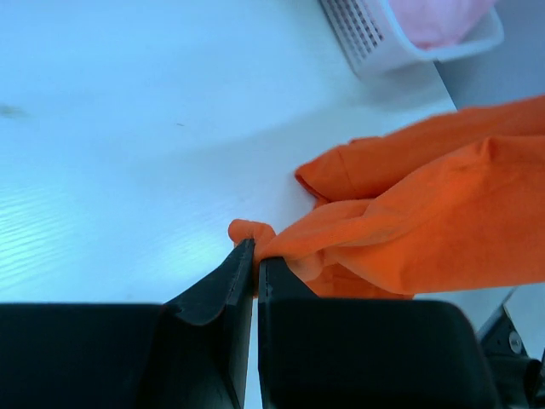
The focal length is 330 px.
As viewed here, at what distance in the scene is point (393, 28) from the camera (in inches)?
14.51

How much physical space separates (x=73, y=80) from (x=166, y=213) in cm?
14.3

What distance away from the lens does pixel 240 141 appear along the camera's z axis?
357 mm

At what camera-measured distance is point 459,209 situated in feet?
0.620

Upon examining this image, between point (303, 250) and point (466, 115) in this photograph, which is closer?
point (303, 250)

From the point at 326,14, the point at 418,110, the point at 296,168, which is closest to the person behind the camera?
the point at 296,168

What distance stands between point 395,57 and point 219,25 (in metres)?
0.214

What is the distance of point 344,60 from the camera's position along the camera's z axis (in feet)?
1.536

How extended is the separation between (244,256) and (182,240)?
0.195m

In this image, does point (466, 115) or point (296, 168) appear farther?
point (296, 168)

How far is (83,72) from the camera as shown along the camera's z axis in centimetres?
29.8

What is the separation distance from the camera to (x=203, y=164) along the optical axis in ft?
1.084

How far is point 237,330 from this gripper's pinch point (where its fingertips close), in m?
0.061

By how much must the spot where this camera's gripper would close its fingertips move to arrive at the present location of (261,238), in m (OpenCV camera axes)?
(0.003, -0.006, -0.016)

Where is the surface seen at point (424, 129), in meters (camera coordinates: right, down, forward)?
(0.112, -0.058, 0.239)

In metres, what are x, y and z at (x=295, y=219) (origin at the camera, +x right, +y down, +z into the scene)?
(0.029, 0.010, 0.365)

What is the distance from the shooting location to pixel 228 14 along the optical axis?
0.392 meters

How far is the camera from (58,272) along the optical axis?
25.2 centimetres

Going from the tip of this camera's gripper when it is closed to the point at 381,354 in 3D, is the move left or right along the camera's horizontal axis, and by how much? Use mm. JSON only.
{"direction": "right", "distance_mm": 16}

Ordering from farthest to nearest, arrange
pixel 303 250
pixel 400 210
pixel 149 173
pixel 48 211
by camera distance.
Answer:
pixel 149 173
pixel 48 211
pixel 400 210
pixel 303 250

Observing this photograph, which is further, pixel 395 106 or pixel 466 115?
pixel 395 106

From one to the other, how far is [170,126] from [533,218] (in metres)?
0.294

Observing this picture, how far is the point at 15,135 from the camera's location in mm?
261

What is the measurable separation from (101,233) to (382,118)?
39.3cm

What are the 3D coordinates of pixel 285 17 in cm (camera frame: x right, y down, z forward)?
(2.2, -25.4, 43.6)

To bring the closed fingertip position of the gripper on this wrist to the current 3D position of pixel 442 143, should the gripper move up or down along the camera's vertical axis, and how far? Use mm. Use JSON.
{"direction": "up", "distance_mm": 63}

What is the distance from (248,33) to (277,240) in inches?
13.97
